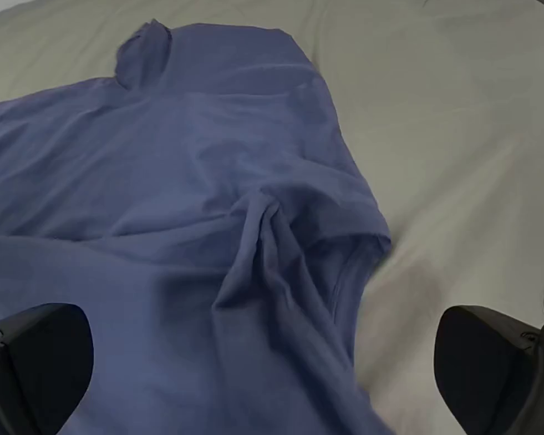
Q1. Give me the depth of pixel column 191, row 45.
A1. 278 millimeters.

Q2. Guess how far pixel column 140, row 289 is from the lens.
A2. 166 millimeters.

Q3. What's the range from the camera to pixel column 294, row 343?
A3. 152 millimeters.

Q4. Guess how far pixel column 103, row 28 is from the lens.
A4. 382 millimeters.

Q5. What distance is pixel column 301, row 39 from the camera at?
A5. 314 millimeters.

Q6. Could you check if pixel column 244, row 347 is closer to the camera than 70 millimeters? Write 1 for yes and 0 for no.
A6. 0

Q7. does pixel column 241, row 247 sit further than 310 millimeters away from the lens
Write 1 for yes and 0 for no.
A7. 0

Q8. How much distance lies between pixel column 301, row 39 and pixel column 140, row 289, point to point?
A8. 303 millimeters.

